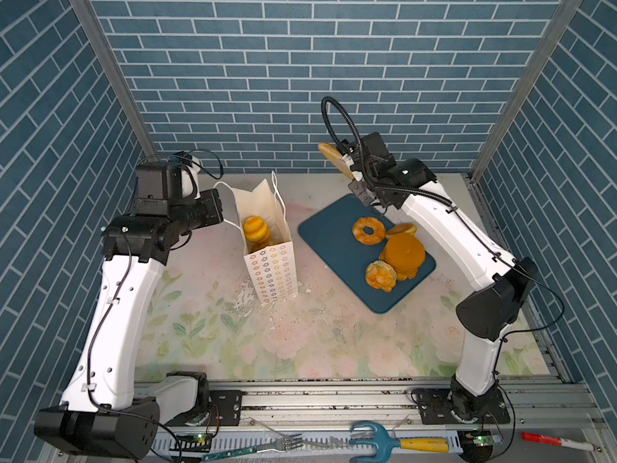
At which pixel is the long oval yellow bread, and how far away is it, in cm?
(257, 233), 89.7 cm
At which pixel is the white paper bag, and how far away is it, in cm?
(269, 247), 72.4 cm
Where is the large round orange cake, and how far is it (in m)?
(405, 252), 0.923 m
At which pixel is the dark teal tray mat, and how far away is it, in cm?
(330, 230), 106.9 cm
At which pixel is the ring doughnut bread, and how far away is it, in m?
(379, 231), 1.047 m
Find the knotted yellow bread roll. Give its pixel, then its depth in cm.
(380, 274), 89.3 cm
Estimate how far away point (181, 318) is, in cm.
89.6
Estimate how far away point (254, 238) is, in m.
0.901
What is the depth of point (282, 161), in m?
1.252
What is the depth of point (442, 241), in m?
0.532
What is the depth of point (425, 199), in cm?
53.2
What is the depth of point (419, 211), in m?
0.538
